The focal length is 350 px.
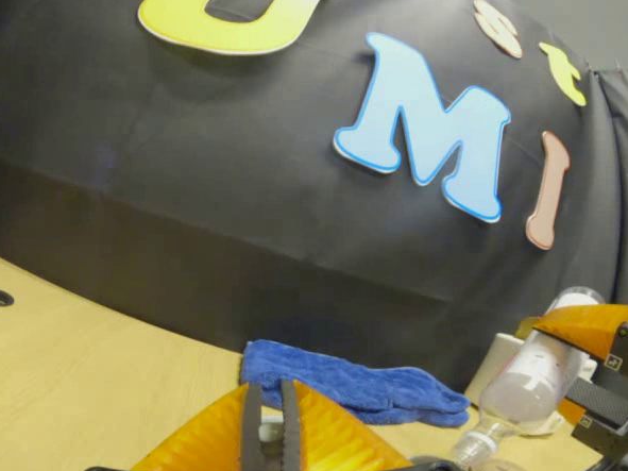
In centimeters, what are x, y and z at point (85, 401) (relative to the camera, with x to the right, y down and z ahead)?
(-18.3, 15.8, 20.2)

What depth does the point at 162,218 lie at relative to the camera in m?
0.46

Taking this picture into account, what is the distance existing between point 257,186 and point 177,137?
14.8 centimetres

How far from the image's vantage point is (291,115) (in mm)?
504

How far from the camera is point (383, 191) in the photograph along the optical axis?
0.55m

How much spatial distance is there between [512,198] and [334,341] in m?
0.49

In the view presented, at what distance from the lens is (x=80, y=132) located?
40.3 cm

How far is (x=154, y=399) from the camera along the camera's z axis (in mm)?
261

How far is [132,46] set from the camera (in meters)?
0.41

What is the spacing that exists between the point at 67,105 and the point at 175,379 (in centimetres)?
48.0

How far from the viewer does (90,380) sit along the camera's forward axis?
0.24 m

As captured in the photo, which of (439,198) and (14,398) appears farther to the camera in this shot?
(439,198)

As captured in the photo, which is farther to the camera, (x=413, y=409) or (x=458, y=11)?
(x=458, y=11)

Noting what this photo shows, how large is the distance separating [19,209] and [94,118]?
20.9 cm

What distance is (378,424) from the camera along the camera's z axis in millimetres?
372

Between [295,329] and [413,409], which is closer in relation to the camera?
[413,409]

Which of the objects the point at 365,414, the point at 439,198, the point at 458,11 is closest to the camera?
the point at 365,414

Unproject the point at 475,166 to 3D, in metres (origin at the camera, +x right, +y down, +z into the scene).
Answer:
(0.319, -0.151, 0.600)

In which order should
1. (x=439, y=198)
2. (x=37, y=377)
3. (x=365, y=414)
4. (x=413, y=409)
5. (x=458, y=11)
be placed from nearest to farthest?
(x=37, y=377)
(x=365, y=414)
(x=413, y=409)
(x=439, y=198)
(x=458, y=11)

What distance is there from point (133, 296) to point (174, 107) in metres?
0.33

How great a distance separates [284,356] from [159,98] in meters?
0.48

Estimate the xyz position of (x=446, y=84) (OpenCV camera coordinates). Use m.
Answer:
(0.283, -0.346, 0.597)

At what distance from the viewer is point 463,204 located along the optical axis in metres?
0.59
